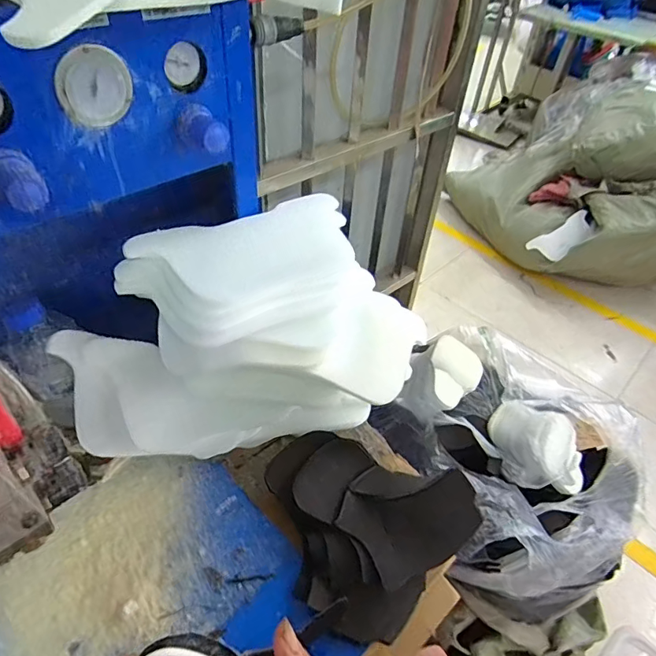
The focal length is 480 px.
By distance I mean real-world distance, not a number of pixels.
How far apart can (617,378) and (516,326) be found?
1.164 feet

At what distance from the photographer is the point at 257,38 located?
0.509 metres

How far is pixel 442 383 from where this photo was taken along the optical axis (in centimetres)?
83.5

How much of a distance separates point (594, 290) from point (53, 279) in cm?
183.4

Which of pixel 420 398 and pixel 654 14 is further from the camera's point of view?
pixel 654 14

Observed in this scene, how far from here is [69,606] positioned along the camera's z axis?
45.8 cm

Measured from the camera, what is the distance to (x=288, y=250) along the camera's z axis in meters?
0.536

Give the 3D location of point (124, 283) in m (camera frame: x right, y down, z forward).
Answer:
(-0.216, -0.047, 0.508)

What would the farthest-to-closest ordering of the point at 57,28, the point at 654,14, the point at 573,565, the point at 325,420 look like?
the point at 654,14
the point at 573,565
the point at 325,420
the point at 57,28

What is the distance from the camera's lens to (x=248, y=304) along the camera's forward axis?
48.6cm

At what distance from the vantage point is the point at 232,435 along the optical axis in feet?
1.804

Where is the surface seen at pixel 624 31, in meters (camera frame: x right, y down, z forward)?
(1.237, -1.236, 1.997)

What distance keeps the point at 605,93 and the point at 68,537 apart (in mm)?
2295

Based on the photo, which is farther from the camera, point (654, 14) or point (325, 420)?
point (654, 14)

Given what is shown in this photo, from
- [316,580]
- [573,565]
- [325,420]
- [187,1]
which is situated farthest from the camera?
[573,565]

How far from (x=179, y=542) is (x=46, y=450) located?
0.287m

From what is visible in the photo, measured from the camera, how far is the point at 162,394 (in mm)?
535

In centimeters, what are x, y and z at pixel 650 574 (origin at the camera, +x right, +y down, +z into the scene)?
(78.2, 59.8, 115.6)

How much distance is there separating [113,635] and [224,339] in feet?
0.965

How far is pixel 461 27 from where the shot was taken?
81.4 cm

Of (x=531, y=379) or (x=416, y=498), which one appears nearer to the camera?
(x=416, y=498)

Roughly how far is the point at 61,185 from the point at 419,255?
90.3 cm

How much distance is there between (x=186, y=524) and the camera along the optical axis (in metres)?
0.520
